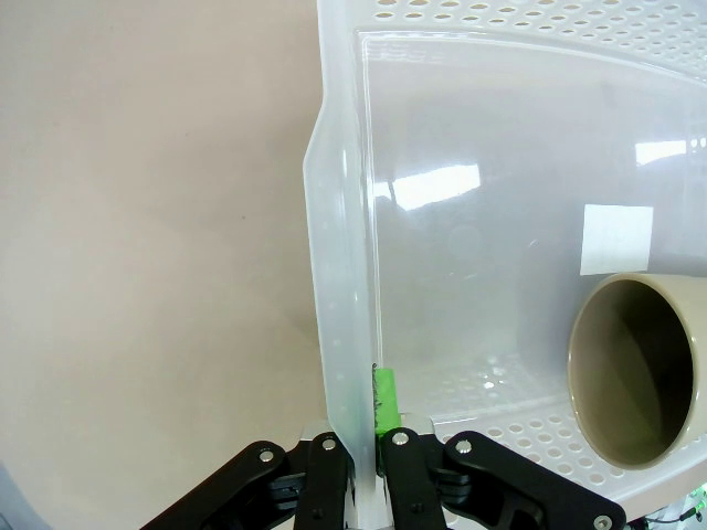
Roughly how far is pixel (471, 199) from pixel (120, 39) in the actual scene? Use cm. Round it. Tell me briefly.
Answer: The real-world distance between pixel (471, 199) and pixel (120, 39) is approximately 20cm.
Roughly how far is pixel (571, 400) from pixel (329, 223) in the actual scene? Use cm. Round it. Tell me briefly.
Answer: The real-world distance between pixel (571, 400) and pixel (329, 223) is approximately 16cm.
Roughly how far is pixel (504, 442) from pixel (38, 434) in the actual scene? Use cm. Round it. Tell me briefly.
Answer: The real-world distance between pixel (504, 442) and pixel (38, 434) is approximately 35cm.
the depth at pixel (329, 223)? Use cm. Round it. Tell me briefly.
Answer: The depth of pixel (329, 223) is 9cm.
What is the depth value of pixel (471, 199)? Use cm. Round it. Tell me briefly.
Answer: The depth of pixel (471, 199) is 16cm.
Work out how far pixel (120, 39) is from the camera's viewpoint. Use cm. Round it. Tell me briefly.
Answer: Pixel (120, 39) lies at roughly 16cm from the camera.
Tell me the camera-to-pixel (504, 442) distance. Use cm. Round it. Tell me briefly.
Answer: Pixel (504, 442) sits 18cm from the camera.
